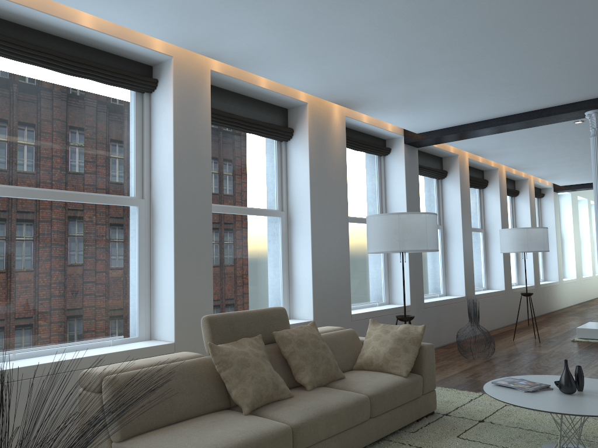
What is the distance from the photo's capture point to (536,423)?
12.9 feet

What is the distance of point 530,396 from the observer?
10.6ft

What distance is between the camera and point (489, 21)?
377 centimetres

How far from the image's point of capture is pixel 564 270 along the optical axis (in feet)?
46.7

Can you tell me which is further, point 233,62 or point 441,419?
point 233,62

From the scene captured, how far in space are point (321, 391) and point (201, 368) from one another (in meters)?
0.87

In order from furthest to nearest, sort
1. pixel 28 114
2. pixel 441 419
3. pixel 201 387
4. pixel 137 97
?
1. pixel 137 97
2. pixel 441 419
3. pixel 28 114
4. pixel 201 387

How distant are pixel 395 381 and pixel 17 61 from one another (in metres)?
3.57

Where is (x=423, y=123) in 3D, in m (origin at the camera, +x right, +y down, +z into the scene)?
(1.57, -1.27, 6.55)

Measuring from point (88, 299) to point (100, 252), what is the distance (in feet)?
1.21

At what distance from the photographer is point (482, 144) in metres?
7.84

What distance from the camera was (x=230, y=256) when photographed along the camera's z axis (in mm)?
5040

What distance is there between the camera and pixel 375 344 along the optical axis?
4.26 metres

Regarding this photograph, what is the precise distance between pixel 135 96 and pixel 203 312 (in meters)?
1.91

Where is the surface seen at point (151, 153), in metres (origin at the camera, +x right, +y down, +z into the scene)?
(-1.25, -0.60, 4.41)

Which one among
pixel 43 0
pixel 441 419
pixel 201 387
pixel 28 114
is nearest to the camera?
pixel 201 387

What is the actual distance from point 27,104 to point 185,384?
2304 mm

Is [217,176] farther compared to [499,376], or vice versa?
[499,376]

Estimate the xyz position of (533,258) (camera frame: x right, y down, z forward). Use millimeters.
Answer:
(5091, 754, 11245)

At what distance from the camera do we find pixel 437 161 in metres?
8.58

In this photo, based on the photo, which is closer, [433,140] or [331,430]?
[331,430]

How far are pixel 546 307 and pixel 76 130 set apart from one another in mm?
10956

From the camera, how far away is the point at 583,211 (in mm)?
15770
